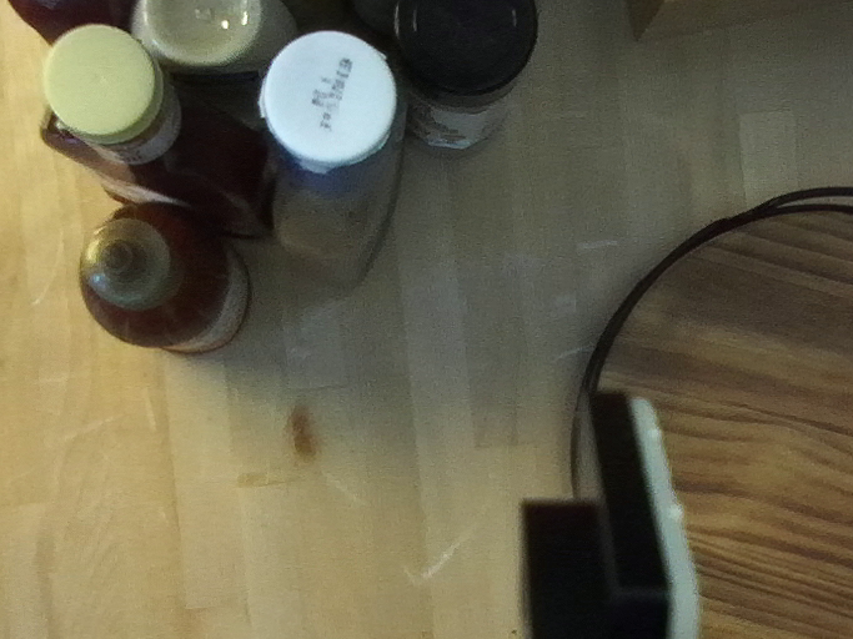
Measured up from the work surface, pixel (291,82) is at 21.0 centimeters.
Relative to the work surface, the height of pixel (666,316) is 2.3 centimeters.
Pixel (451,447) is 0.0 centimeters above the work surface.
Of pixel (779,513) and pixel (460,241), pixel (779,513) is higher.
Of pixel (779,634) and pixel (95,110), pixel (779,634) is lower.
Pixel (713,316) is 2.5 centimeters above the work surface.
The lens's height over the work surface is 61.9 centimeters.
